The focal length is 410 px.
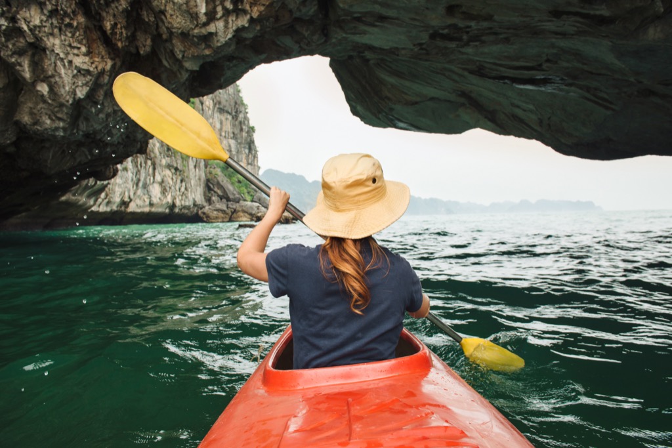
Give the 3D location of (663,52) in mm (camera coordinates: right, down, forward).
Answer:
(5011, -2628, 6293)

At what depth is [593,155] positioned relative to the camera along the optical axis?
1103cm

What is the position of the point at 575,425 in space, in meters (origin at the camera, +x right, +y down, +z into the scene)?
(1.30, 1.09, 2.22)

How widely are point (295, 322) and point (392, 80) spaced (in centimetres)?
884

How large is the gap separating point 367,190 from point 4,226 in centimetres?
1878

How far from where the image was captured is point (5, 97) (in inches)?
263

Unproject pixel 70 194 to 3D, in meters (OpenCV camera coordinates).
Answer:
(-9.79, -1.09, 15.19)

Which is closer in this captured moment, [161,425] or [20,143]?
[161,425]

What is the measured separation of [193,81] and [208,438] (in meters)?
8.31

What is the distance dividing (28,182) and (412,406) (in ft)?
37.5

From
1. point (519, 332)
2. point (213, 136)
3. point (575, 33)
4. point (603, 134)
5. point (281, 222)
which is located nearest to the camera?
point (213, 136)

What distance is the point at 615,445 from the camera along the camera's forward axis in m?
2.04

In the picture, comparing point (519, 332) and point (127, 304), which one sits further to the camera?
point (127, 304)

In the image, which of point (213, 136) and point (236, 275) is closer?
point (213, 136)

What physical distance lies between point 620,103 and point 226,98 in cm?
4568

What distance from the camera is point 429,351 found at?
200 centimetres

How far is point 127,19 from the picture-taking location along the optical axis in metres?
6.45

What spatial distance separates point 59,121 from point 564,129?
1055 centimetres

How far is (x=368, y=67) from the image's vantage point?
957cm

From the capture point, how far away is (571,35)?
6.41 m

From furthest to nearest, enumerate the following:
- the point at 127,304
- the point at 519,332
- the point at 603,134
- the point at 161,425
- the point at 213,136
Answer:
the point at 603,134
the point at 127,304
the point at 519,332
the point at 213,136
the point at 161,425

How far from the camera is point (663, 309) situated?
4516 mm

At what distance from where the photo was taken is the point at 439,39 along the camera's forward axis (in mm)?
7035
